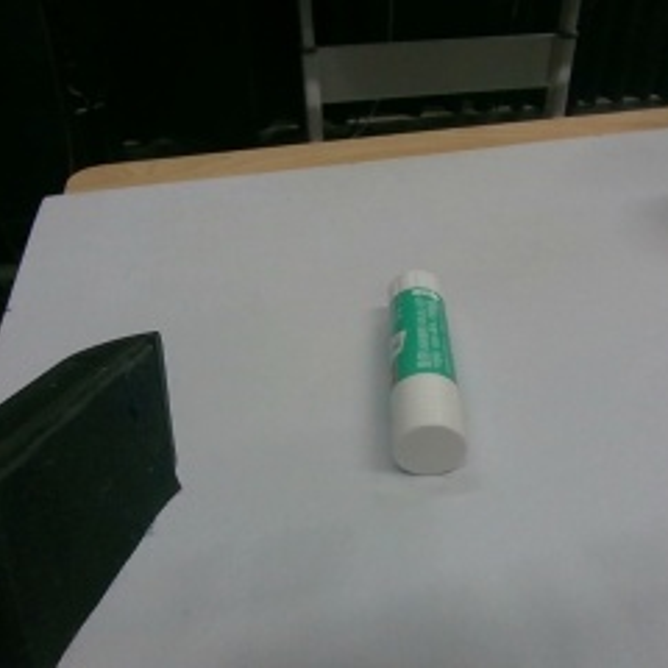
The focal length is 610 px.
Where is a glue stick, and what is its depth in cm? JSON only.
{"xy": [427, 404], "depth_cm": 20.7}
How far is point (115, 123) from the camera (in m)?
1.73
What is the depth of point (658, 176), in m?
0.42
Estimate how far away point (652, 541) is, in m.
0.19
